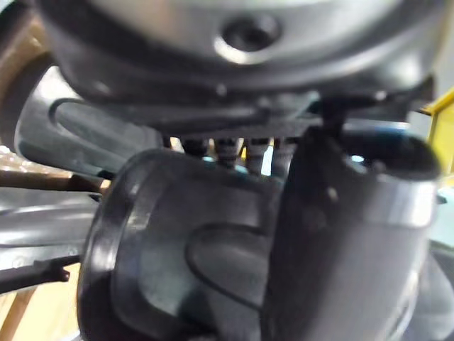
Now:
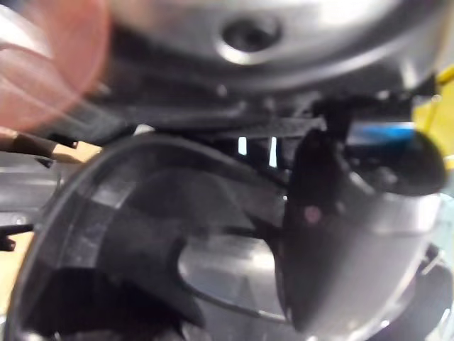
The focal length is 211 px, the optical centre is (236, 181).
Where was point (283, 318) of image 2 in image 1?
out of view
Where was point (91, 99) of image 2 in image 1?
on the gripper
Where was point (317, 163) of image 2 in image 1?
on the gripper
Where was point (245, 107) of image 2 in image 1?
on the gripper
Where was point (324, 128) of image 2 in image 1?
on the gripper
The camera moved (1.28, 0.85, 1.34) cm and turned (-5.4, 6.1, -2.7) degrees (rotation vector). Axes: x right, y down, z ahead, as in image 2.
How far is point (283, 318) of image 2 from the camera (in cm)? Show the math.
Match in image 1: out of view, so can't triangulate
Estimated depth ≈ 8.8 cm
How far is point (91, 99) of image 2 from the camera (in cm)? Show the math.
Match in image 1: it moves with the camera, so can't triangulate
Estimated depth ≈ 6.2 cm
